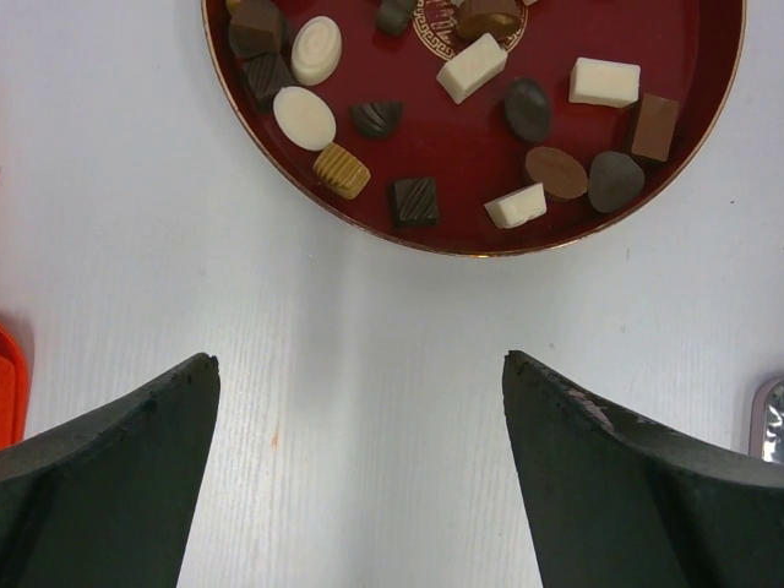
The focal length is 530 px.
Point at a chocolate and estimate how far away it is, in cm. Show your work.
Pixel: (615, 174)
Edges: (616, 152), (616, 210)
Apparent span = 210 − 152 = 58 px
True span ≈ 3.2 cm
Depth = focal length × true span ÷ apparent span = 530 × 3.2 ÷ 58 = 29.2 cm
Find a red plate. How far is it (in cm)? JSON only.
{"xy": [453, 143], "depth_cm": 30.5}
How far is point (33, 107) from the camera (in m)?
0.302
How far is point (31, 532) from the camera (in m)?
0.064
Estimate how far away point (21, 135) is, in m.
0.300
